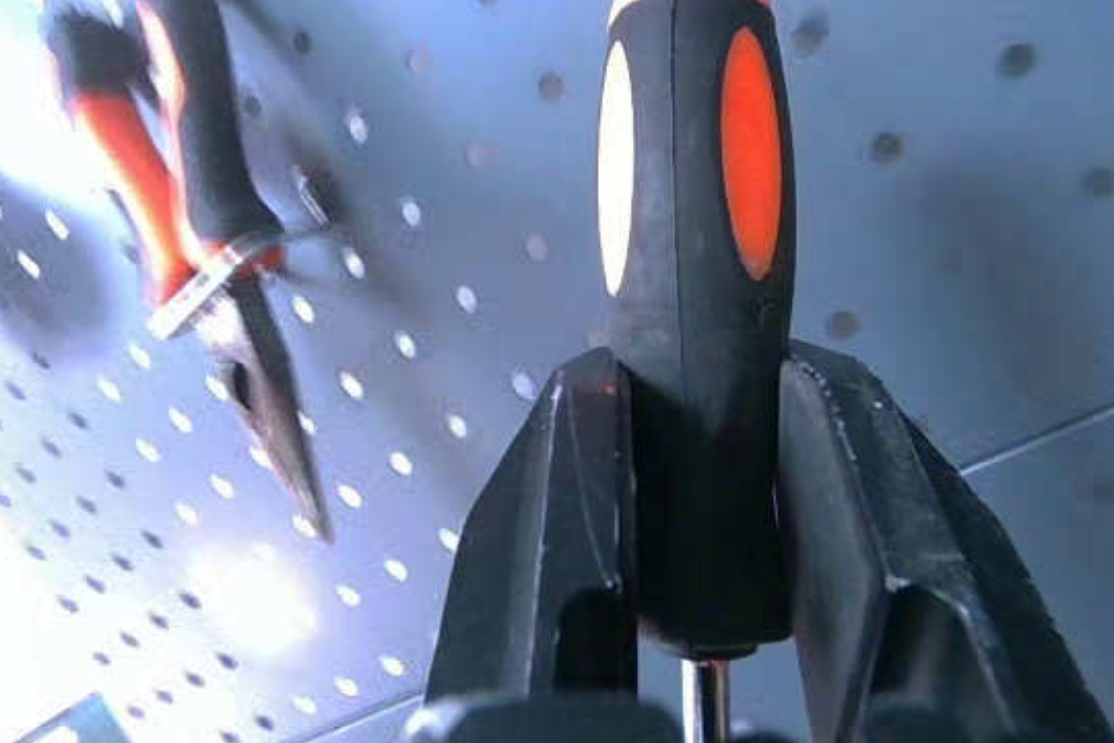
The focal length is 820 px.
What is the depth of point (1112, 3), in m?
0.126
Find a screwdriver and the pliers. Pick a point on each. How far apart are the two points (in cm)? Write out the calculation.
Screwdriver: pixel (698, 192), depth ≈ 8.8 cm
Pliers: pixel (203, 219), depth ≈ 16.7 cm
Offset across the image ≈ 9.6 cm
Depth offset = 16.7 − 8.8 = 7.9 cm
Total distance = √(offset across the image² + depth offset²) = √(9.6² + 7.9²) = 12.4 cm
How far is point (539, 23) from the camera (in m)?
0.156
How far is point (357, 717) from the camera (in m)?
0.240
